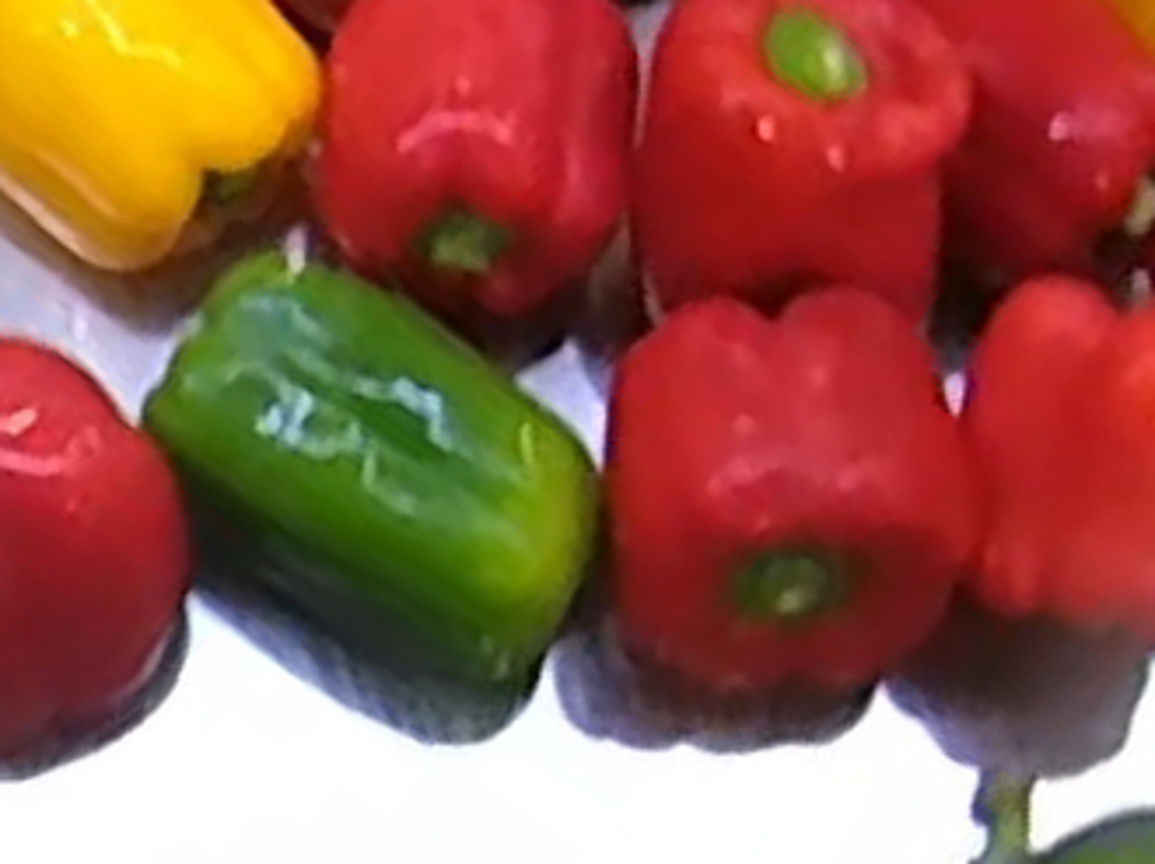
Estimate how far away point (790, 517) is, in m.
0.540
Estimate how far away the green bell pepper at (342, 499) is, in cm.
57.9
